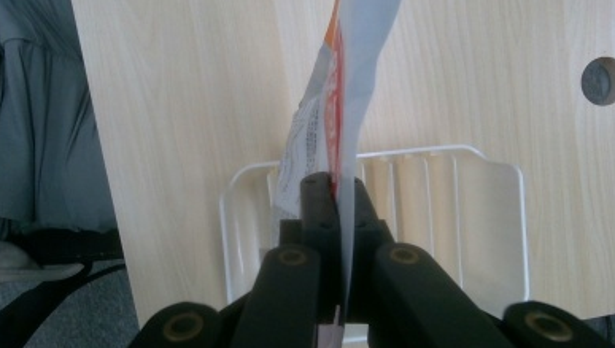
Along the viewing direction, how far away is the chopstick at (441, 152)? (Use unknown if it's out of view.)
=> unknown
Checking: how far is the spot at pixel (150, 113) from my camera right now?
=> Around 33.1 cm
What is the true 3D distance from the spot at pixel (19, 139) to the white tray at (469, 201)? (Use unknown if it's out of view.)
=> Around 46.5 cm
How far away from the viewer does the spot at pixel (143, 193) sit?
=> Around 33.5 cm
